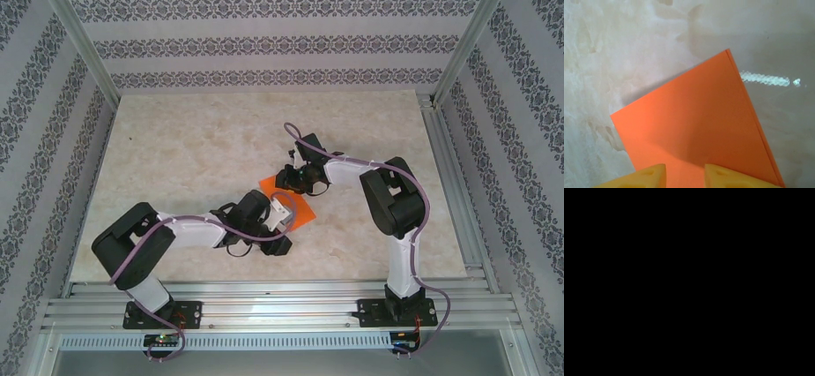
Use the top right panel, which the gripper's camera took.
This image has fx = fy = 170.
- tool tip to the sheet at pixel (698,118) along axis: 7 millimetres
